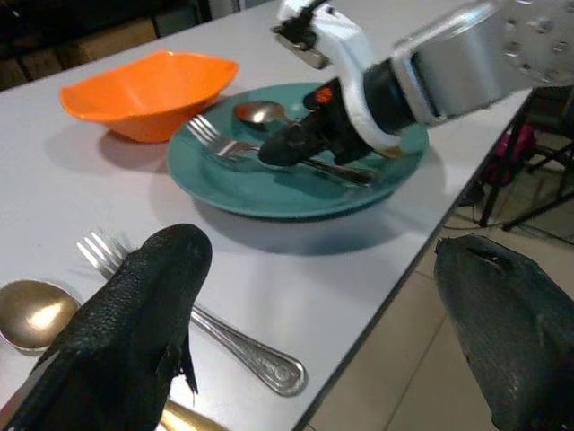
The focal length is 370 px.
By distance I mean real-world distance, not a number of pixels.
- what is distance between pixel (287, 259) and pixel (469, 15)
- 178mm
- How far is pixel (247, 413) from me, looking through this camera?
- 184mm
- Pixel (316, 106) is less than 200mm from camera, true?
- No
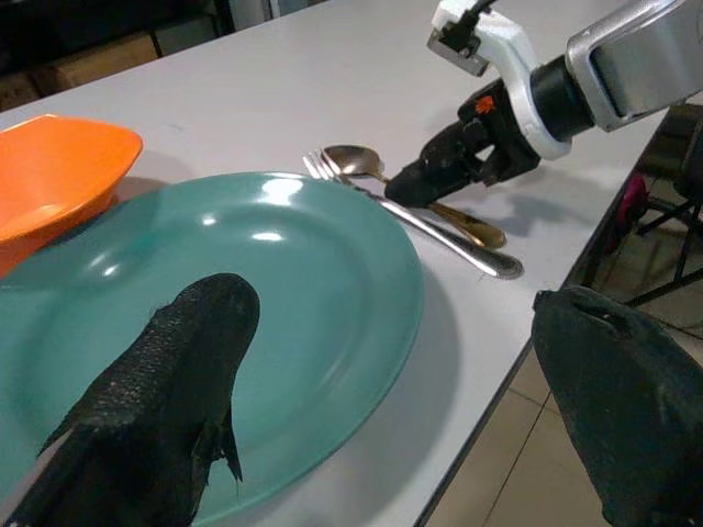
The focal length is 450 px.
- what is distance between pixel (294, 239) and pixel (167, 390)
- 218mm
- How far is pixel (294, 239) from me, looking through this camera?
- 276mm
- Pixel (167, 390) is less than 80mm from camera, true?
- Yes
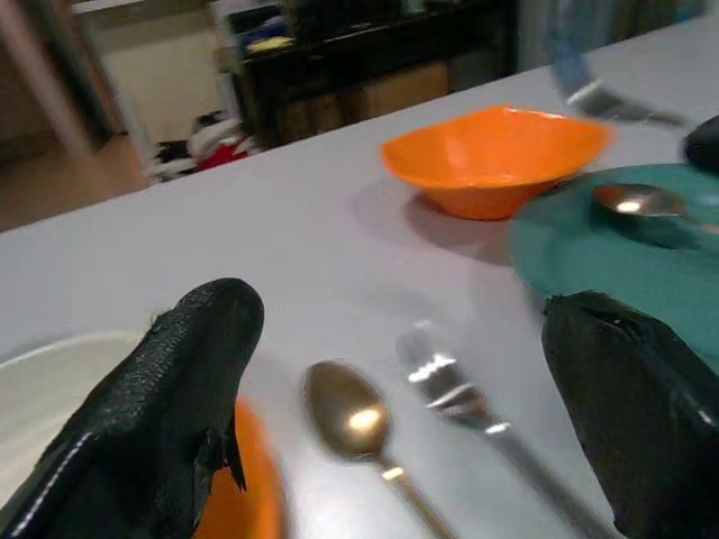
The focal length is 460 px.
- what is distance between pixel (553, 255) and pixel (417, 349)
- 119mm
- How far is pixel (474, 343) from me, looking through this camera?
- 279mm
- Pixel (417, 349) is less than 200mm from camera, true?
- No
